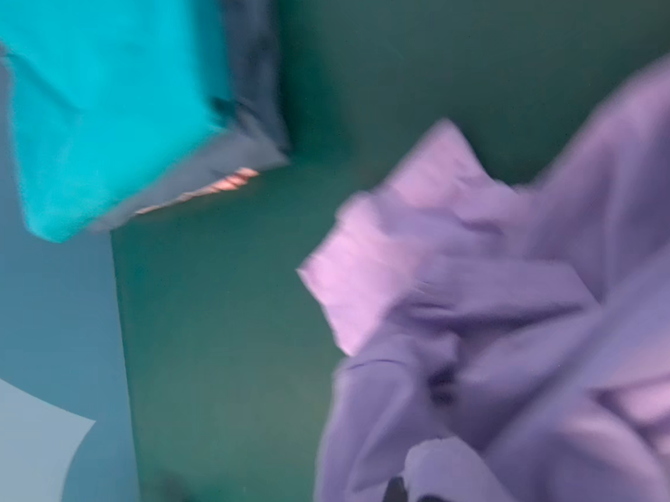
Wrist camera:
How much deeper does the point at (x=195, y=165) sit in the image than the point at (x=543, y=199)? Round it.
Approximately 12 cm
Calculate the distance from the point at (x=108, y=60) to the point at (x=107, y=130). Round it.
Approximately 5 cm
I want to know how far the point at (x=553, y=181) is from the camera. Round it.
Approximately 18 cm
Guess how far the point at (x=389, y=76) is from the lens. Round it.
Approximately 25 cm
Measure how much further back the point at (x=108, y=60) is relative to the point at (x=487, y=233). Round it.
Approximately 11 cm
How far from the point at (x=553, y=181) is the point at (x=543, y=199)? Round it.
Approximately 1 cm
Give me the range from the camera to the point at (x=107, y=130). Round it.
Approximately 32 cm
